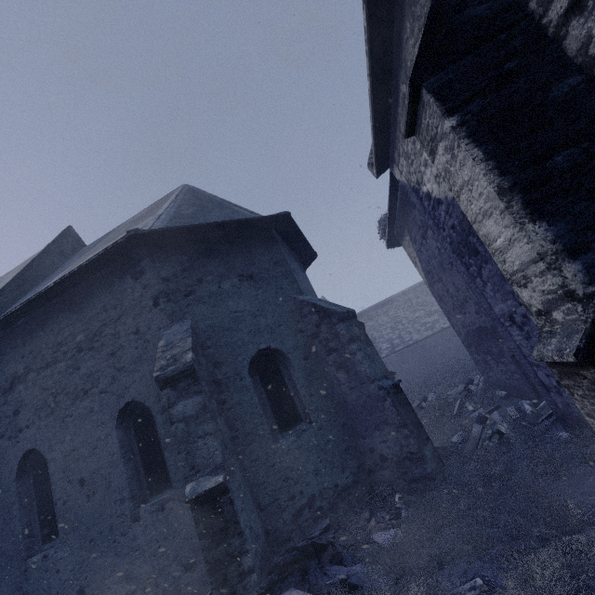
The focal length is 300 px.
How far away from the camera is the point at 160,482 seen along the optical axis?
19.5 feet

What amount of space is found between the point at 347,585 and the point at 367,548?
116 cm

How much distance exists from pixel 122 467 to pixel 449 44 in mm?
8200

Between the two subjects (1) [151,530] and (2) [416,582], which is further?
(1) [151,530]

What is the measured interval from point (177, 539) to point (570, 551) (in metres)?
5.83

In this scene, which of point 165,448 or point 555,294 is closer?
point 555,294

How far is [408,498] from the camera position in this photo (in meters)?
5.67

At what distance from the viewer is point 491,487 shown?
195 inches

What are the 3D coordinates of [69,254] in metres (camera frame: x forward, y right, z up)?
(12.70, -9.74, 1.84)

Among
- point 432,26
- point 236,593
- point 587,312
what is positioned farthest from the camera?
point 236,593

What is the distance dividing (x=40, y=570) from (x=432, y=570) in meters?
7.65

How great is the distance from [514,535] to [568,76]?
4.82m

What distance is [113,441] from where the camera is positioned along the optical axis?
20.3 feet

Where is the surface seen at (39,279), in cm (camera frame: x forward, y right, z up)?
(1086, -942, 66)

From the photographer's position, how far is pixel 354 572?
402cm

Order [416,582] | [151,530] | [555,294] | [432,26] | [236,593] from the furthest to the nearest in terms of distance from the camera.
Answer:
[151,530], [236,593], [416,582], [432,26], [555,294]

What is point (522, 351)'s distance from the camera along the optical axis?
5.66 metres

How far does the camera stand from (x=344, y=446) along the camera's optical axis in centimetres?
649

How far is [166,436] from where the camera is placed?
5.88m

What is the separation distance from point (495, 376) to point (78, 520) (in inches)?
471

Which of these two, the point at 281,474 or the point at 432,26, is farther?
the point at 281,474

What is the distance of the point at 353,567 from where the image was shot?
4176 millimetres

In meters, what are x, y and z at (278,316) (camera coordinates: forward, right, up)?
(7.35, -0.47, -0.47)
